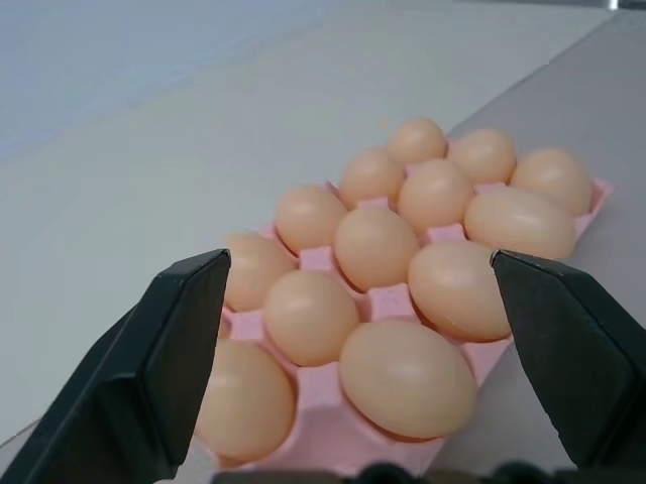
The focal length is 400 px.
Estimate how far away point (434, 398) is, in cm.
13.2
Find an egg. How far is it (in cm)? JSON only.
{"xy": [405, 377], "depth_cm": 13.4}
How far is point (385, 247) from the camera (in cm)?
18.5
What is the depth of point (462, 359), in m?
0.142
